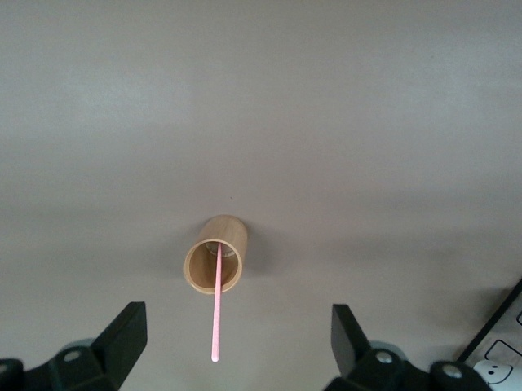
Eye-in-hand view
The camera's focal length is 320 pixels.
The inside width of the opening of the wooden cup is 74 millimetres.
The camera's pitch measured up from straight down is 11 degrees.
